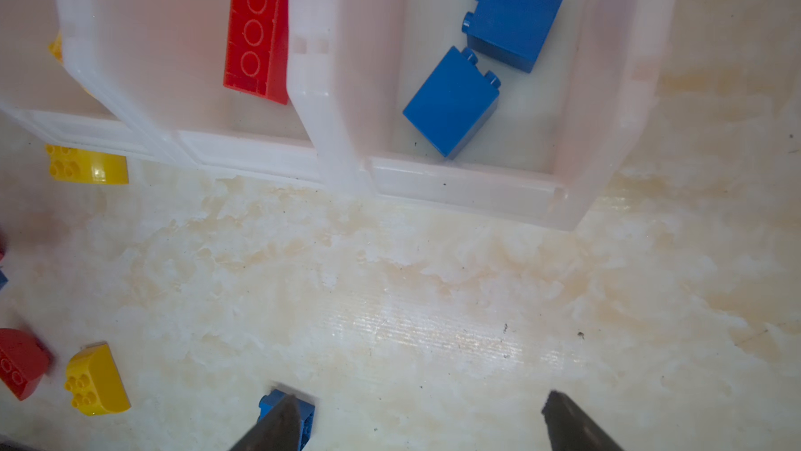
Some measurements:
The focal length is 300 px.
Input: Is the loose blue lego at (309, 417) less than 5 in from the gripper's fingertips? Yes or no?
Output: No
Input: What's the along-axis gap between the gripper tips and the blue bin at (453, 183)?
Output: 0.083 m
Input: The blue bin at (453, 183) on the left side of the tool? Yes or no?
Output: No
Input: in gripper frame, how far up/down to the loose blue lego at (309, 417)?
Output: Down: 0.142 m
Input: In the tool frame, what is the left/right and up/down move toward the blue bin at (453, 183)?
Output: Right: 0.017 m, then up: 0.044 m
